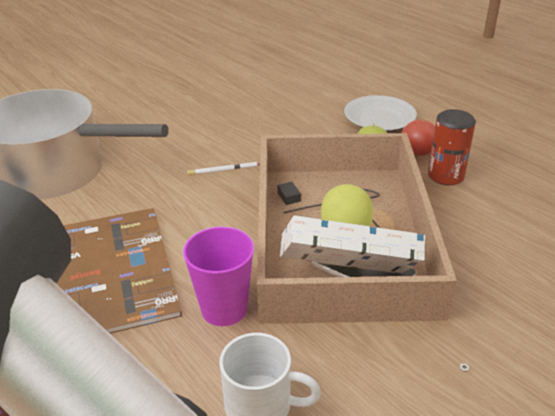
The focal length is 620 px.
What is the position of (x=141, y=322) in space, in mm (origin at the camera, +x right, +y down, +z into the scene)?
(-185, 157, 853)

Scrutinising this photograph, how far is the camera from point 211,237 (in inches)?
33.34

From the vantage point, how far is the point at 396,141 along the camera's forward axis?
110.9 centimetres

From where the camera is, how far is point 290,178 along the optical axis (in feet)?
3.707

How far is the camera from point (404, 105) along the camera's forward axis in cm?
131.4

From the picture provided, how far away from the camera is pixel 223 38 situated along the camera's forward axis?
1669 millimetres

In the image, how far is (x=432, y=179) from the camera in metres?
1.119

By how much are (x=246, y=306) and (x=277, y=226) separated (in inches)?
7.68

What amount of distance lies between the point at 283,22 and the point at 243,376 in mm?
1232

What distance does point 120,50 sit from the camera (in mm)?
1612

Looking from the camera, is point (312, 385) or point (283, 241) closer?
point (312, 385)

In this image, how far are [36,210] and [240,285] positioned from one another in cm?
45.2

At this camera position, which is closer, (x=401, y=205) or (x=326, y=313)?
(x=326, y=313)

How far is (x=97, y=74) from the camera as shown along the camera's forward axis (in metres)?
1.500

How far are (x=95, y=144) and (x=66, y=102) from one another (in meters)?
0.124

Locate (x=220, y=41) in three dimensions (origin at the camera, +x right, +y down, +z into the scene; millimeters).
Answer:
(-150, -443, 1655)
